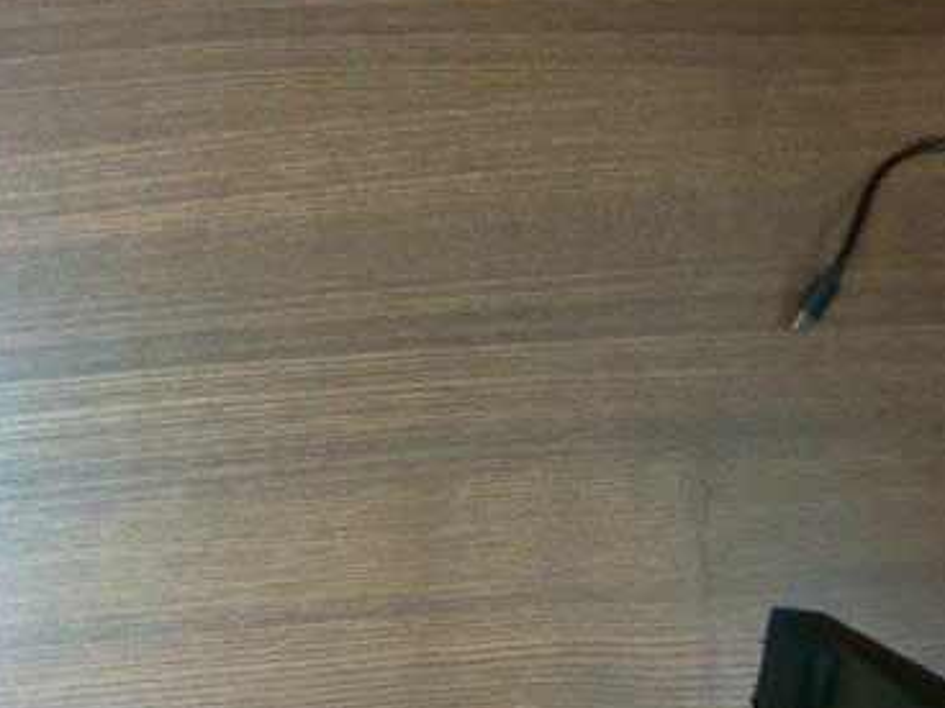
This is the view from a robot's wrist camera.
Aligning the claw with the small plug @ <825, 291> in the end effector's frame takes 171 millimeters to the right and 44 millimeters down.
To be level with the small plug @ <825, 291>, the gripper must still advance 231 millimeters.
